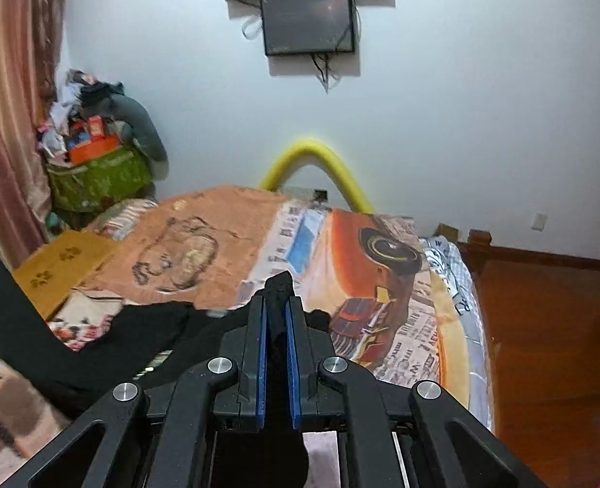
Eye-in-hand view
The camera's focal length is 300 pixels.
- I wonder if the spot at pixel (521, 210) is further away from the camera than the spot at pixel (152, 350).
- yes
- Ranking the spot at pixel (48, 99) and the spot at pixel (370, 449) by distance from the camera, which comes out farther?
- the spot at pixel (48, 99)
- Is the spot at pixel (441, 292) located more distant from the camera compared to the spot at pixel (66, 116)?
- no
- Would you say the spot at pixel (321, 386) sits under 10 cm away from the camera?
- yes
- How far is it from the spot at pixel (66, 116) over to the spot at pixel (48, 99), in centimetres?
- approximately 29.6 cm
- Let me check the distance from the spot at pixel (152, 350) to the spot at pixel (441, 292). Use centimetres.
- approximately 51.3 cm
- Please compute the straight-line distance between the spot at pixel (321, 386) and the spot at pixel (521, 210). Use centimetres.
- approximately 162.8 cm
